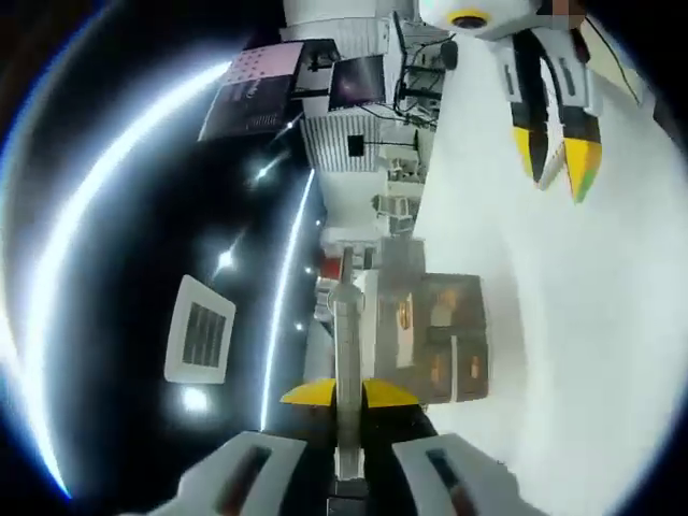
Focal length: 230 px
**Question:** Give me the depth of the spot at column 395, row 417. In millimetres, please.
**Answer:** Maybe 67 mm.

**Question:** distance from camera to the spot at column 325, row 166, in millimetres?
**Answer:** That's 5165 mm.

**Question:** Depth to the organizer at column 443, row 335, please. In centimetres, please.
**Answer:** 33.8 cm from the camera.

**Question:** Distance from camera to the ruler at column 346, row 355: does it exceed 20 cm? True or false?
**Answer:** False

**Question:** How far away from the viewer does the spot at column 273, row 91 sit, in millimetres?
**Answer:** 597 mm from the camera.

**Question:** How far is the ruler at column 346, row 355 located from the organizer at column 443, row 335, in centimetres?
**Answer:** About 30.8 cm apart.

